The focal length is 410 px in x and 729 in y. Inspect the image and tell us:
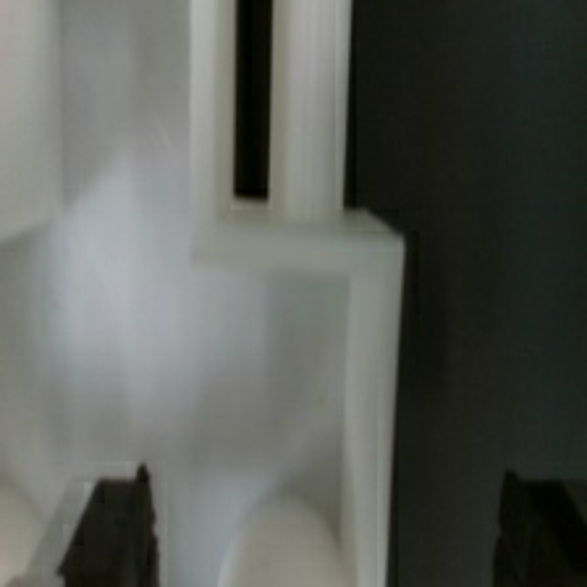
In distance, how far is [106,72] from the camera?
86mm

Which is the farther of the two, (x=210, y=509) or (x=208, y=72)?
(x=210, y=509)

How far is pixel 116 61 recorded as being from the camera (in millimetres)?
86

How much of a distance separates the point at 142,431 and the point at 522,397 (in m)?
0.092

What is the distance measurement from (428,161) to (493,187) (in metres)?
0.016

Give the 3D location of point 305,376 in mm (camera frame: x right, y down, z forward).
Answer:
(2, 11, 95)

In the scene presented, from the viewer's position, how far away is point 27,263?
0.090m

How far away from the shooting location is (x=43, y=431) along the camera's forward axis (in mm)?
94

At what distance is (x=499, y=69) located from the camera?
3.73 inches

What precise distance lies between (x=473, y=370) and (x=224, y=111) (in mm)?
69

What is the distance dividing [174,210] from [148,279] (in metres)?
0.010

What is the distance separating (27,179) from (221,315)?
0.039m

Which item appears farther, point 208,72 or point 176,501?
point 176,501

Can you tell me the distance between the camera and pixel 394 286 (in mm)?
67

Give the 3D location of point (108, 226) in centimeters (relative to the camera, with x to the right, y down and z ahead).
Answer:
(-4.1, -0.8, 9.0)

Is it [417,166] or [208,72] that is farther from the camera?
[417,166]

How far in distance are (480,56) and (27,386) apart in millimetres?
110

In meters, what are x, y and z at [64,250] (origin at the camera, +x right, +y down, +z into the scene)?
(-0.050, -0.005, 0.090)

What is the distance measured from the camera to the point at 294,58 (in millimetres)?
74

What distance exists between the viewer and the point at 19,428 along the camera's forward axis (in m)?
0.094

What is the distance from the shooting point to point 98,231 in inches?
3.53
